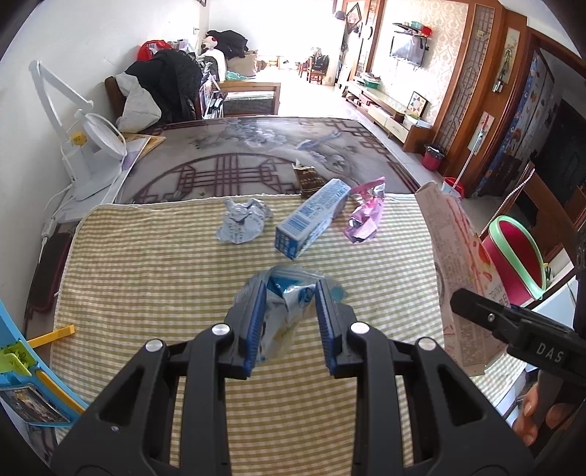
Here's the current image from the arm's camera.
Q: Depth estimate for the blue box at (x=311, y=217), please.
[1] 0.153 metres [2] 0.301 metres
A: 2
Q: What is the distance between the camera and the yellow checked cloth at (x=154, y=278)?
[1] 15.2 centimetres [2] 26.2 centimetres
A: 2
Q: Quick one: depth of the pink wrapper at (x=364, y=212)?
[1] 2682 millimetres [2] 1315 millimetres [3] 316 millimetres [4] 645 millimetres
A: 3
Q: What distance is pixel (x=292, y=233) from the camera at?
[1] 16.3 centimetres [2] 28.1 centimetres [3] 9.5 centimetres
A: 2
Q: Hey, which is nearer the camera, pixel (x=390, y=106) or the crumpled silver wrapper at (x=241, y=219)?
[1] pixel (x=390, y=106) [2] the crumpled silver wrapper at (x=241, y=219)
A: 2
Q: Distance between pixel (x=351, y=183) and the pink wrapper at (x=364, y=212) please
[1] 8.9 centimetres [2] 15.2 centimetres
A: 2
